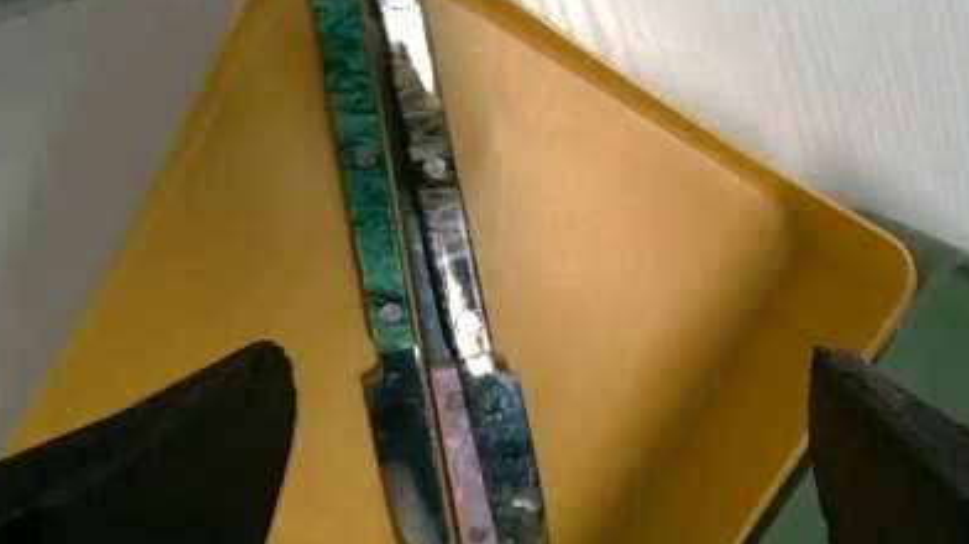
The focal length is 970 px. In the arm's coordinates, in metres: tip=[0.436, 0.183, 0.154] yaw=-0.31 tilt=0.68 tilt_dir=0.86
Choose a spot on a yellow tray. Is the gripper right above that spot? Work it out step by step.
Yellow tray: pixel (663, 275)
Spot straight below the gripper: (425, 202)
Gap right in the image ~ 0.075 m
Gap up in the image ~ -0.030 m
Image right, in the arm's axes = (cos(yaw), sin(yaw)) = (cos(-0.31), sin(-0.31)) = (0.952, -0.305)
Image up, in the arm's axes = (-sin(yaw), cos(yaw)) = (0.305, 0.952)
Move = gap right * image right + gap up * image up = 0.075 * (0.952, -0.305) + (-0.030) * (0.305, 0.952) = (0.062, -0.051) m
Target = tip + move = (0.436, 0.183) + (0.062, -0.051) = (0.498, 0.132) m
Distance to move = sqrt(0.062**2 + (-0.051)**2) = 0.080 m
Lined up (within 0.02 m)? 0.080 >= 0.02, so no
